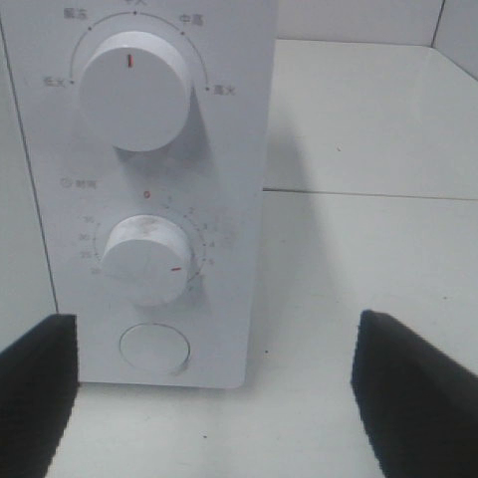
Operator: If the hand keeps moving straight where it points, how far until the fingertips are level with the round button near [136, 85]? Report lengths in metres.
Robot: 0.067 m
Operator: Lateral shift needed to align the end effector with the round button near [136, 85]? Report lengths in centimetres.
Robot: Left by 2.4 cm
